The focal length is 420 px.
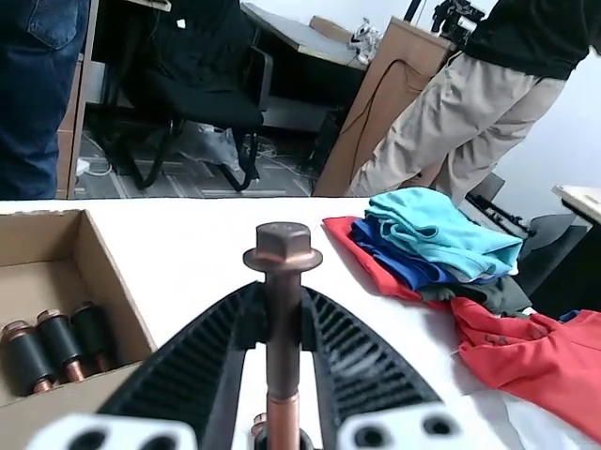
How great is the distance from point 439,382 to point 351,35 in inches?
94.76

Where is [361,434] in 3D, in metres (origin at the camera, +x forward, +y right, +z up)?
(0.073, 0.010, -0.036)

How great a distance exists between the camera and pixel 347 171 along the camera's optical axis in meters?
2.101

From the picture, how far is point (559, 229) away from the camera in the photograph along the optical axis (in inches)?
79.64

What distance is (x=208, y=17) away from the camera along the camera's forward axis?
68.43 inches

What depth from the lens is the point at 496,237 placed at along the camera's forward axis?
0.560 meters

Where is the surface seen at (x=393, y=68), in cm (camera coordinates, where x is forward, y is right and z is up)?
(185.6, 40.6, 68.2)

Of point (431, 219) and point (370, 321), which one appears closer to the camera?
point (370, 321)

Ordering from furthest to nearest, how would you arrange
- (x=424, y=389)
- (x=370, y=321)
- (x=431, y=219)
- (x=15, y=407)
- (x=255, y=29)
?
(x=255, y=29), (x=431, y=219), (x=370, y=321), (x=15, y=407), (x=424, y=389)

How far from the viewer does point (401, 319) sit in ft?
1.510

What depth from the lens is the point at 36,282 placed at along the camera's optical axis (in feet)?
1.080

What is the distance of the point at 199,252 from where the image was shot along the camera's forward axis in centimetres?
43.2

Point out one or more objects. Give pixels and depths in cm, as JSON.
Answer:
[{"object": "copper bolt", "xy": [283, 282], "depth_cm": 12.2}]

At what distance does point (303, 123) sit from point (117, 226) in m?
2.419

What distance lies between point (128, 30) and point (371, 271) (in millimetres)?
1556

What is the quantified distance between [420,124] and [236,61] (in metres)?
0.928

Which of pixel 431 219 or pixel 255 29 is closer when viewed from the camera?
pixel 431 219

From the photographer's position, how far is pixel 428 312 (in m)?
0.490
